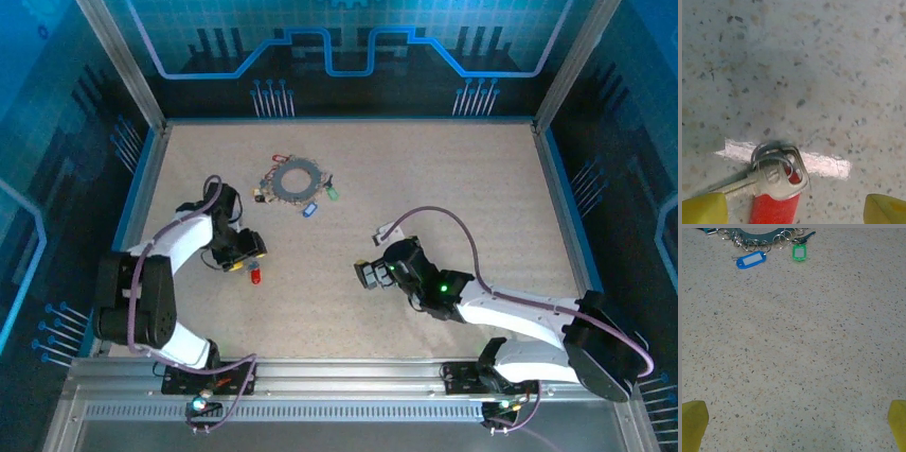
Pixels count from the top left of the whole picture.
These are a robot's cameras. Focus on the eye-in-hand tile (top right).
<question>What is the remaining forward travel for the fingers to reach the red-tagged key seen at (773, 214)?</question>
<answer>2.4 cm.</answer>
<question>sideways + vertical offset from gripper axis to the red-tagged key seen at (773, 214)</question>
<answer>Left: 1.0 cm, down: 3.2 cm.</answer>
